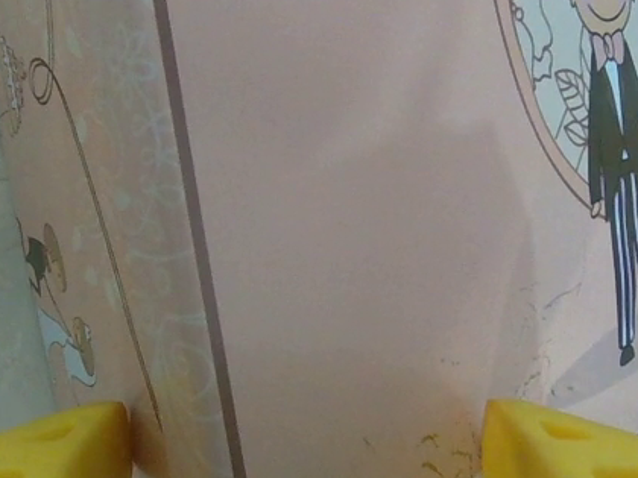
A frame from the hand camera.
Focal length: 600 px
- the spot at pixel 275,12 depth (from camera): 7 centimetres
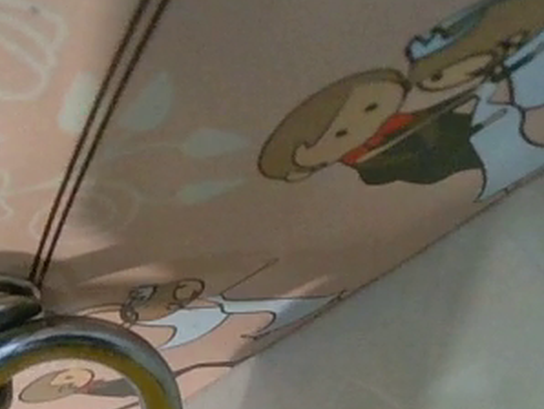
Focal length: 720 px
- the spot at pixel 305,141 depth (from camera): 7 centimetres
